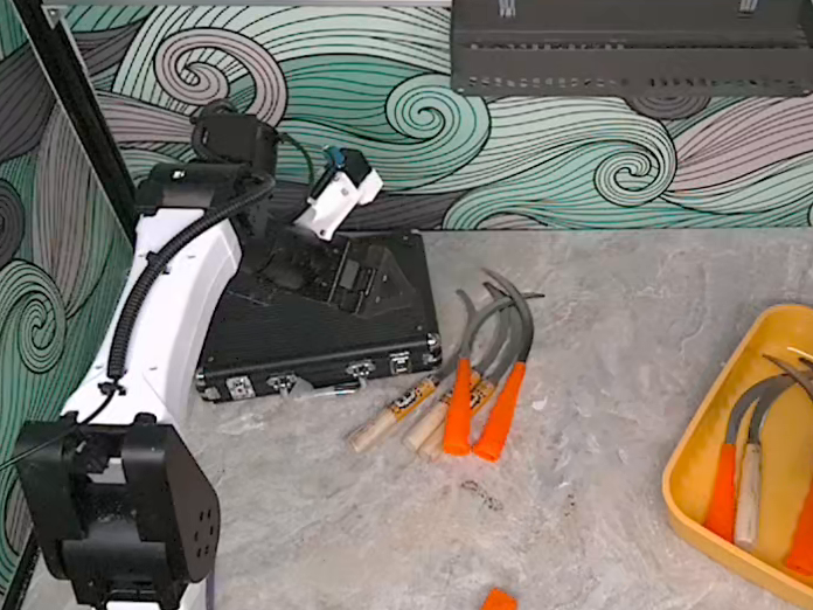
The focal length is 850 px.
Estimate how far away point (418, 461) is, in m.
1.00
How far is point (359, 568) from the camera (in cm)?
91.9
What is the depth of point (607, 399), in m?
1.06
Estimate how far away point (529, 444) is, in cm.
101.0
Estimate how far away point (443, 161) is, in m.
1.19
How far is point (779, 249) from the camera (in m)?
1.23
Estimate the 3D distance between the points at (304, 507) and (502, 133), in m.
0.55
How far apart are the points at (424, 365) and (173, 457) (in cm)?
56.3
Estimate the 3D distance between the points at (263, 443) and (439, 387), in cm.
22.1
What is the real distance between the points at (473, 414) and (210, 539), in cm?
48.5
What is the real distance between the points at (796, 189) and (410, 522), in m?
0.72
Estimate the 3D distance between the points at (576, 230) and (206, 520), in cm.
80.9
